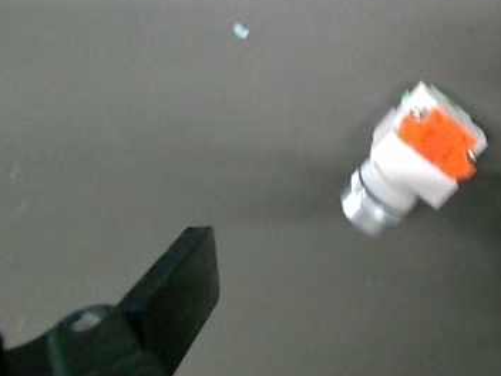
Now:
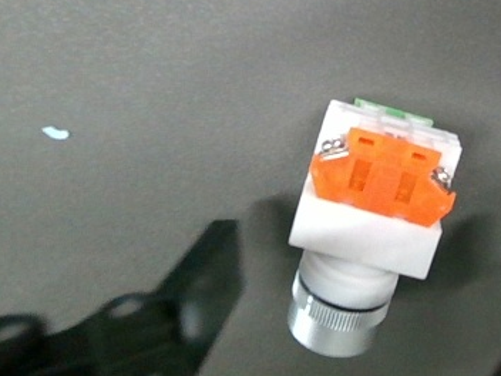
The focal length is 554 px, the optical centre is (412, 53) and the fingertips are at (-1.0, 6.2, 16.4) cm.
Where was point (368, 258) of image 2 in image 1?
[410, 182]
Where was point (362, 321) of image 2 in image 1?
[388, 218]
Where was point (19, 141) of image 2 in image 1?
[217, 29]
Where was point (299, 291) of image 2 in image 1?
[357, 183]
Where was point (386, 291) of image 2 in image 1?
[408, 205]
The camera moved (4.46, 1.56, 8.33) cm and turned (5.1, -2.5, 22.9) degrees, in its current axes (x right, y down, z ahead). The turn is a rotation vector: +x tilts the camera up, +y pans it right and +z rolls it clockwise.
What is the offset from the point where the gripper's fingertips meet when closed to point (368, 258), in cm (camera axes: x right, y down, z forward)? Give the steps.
Same point in image 1: (410, 182)
Lens distortion: small
Corrected for the turn = (410, 182) rotated by (-5.1, 2.5, -22.9) degrees = (495, 220)
Shift in x = 495 - 368 = 127 px
Pixels from centre = 495 - 412 = 83 px
Depth = (focal length · move right - pixels from centre · move ahead) / shift = (554 · 4.46 - 83 · 8.33) / 127 = (2470.84 - 691.39) / 127 = 1779.45 / 127 = 14.0 cm
Right of the camera = (x - centre x) · depth / focal length = (368 - 412) · 14.0 / 554 = -1.1 cm
Down from the camera = (y - centre y) · depth / focal length = (258 - 53) · 14.0 / 554 = 5.2 cm
From the fingertips = (right, down, depth) - fingertips = (-1.1, 5.2, 14.0) - (-1.0, 6.2, 16.4) = (-0.1, -1.0, -2.4) cm
Between the fingers? maybe
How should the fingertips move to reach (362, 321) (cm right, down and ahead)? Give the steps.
Same point in image 1: (388, 218)
Lens distortion: small
Corrected for the turn = (388, 218) rotated by (-5.1, 2.5, -22.9) degrees = (489, 264)
Shift in x = 489 - 362 = 127 px
Pixels from centre = 489 - 412 = 77 px
Depth = (focal length · move right - pixels from centre · move ahead) / shift = (554 · 4.46 - 77 · 8.33) / 127 = (2470.84 - 641.41) / 127 = 1829.43 / 127 = 14.4 cm
Right of the camera = (x - centre x) · depth / focal length = (362 - 412) · 14.4 / 554 = -1.3 cm
Down from the camera = (y - centre y) · depth / focal length = (321 - 53) · 14.4 / 554 = 7.0 cm
From the fingertips = (right, down, depth) - fingertips = (-1.3, 7.0, 14.4) - (-1.0, 6.2, 16.4) = (-0.3, 0.8, -2.0) cm
Between the fingers? yes
